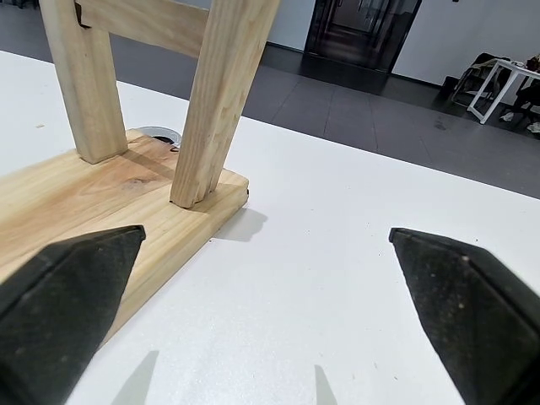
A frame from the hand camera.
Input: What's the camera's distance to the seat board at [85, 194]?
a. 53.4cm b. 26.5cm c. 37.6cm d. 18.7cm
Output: d.
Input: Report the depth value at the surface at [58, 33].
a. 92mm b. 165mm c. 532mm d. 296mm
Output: b.
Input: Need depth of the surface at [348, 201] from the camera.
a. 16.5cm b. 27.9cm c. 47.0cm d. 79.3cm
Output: b.
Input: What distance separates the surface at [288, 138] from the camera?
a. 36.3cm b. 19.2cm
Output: a.
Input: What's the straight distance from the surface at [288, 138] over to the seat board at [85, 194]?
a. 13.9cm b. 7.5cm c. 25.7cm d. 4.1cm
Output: c.
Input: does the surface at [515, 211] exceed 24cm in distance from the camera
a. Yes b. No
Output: a.
